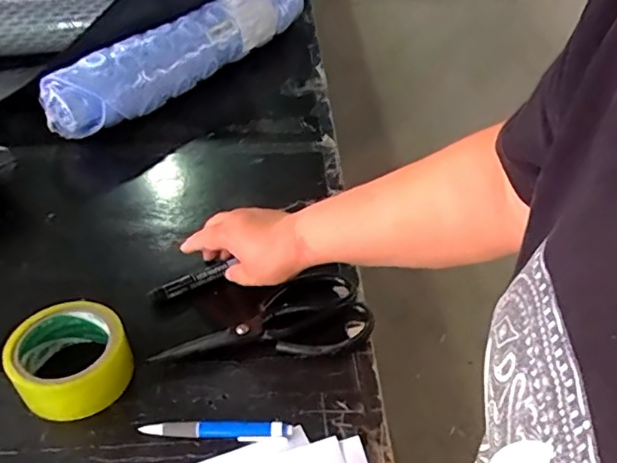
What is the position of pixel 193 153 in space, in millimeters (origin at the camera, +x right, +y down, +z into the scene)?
(-153, -101, 791)

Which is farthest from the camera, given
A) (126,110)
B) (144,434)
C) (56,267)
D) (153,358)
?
(126,110)

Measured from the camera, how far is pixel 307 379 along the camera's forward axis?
517mm

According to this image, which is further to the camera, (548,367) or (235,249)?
(235,249)

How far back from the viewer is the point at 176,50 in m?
0.90

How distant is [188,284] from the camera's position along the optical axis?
1.967 ft

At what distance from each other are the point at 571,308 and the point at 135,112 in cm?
73.4

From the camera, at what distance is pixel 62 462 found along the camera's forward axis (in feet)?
1.49

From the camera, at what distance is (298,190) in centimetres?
75.2

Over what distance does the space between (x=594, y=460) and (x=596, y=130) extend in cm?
14.2

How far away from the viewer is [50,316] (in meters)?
0.52

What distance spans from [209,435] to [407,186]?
265 millimetres

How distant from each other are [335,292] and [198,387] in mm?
176

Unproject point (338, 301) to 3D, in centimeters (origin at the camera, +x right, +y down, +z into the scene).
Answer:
(3.1, 7.3, 58.3)

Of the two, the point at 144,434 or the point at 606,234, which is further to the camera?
the point at 144,434

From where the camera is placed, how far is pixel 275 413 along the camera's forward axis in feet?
1.60

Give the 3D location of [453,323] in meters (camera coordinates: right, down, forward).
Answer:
(0.395, 0.253, 1.544)

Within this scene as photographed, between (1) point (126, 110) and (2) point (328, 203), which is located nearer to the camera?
(2) point (328, 203)

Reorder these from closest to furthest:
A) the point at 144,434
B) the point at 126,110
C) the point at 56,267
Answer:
the point at 144,434 < the point at 56,267 < the point at 126,110

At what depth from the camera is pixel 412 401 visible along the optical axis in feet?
4.71

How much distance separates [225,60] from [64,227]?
41.5cm

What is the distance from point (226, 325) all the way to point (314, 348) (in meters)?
0.10

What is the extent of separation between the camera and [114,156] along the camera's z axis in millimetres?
791
